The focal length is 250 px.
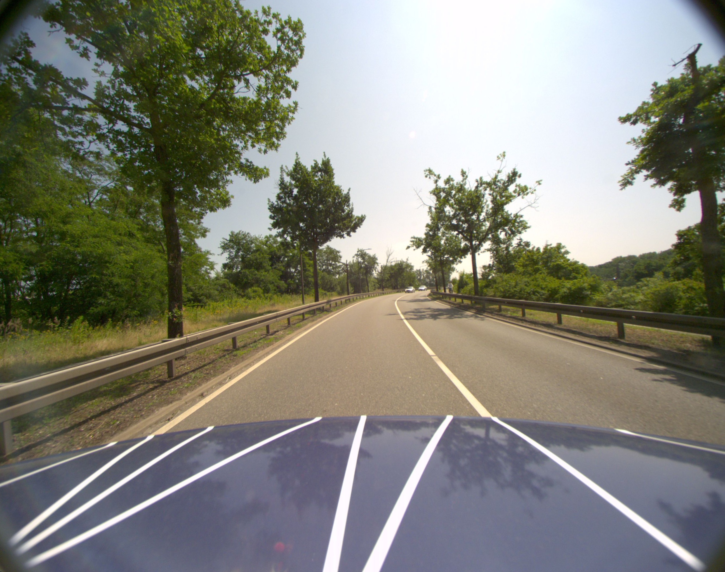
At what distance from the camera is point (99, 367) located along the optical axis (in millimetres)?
6140

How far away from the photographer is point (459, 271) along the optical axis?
39.4m

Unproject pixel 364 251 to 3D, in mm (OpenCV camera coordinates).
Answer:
(160, -5962, 40445)

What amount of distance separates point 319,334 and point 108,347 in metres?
6.48

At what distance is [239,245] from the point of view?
3361 cm

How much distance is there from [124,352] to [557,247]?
81.3 feet

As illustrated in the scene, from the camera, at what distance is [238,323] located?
43.5 ft

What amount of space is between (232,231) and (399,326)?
31885 millimetres

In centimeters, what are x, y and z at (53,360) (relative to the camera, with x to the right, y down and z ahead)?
(-819, 189, 670)

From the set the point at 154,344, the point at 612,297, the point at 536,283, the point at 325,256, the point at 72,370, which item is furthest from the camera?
the point at 325,256

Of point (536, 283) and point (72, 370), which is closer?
point (72, 370)

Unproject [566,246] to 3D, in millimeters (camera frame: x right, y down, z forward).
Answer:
(15877, -3295, 19933)

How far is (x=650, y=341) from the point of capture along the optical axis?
6.17 meters

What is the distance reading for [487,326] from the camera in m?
9.73

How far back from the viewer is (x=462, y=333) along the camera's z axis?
8.62 metres

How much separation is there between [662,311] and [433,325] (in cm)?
741

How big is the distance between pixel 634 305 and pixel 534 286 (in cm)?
613

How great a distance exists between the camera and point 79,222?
14.4 m

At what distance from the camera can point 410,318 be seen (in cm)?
1267

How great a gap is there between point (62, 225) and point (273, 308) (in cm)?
1168

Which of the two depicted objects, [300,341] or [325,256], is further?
[325,256]

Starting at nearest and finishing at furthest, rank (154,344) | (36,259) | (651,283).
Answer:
(154,344), (651,283), (36,259)

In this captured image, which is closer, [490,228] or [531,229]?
[531,229]
